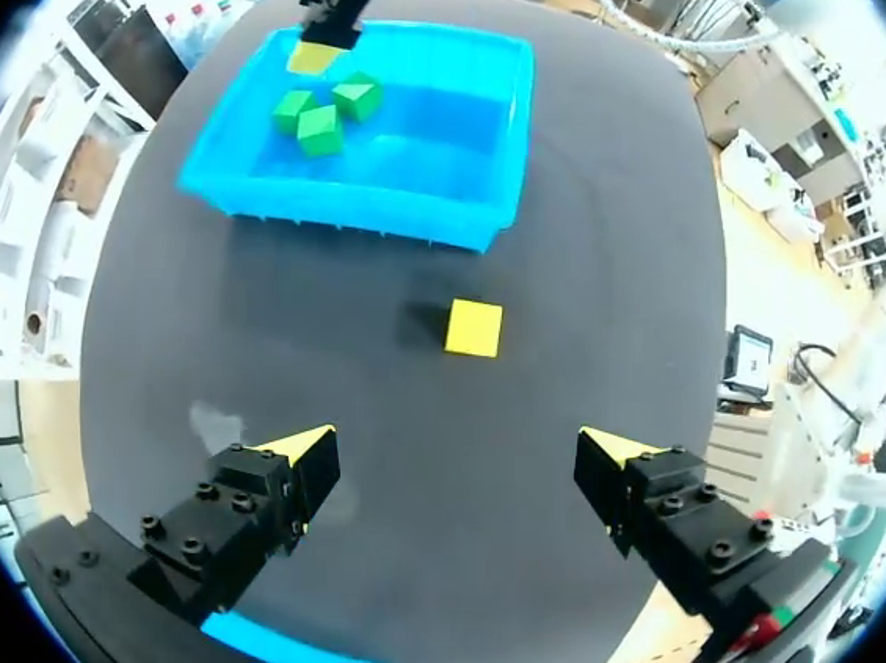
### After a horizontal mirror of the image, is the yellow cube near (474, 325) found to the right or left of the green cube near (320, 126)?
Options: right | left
left

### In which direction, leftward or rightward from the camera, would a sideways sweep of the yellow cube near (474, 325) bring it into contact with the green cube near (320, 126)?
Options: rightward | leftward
leftward

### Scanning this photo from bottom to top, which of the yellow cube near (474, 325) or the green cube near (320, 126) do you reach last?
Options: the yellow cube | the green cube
the green cube

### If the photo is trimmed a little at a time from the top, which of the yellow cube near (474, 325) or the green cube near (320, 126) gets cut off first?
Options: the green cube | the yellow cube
the green cube

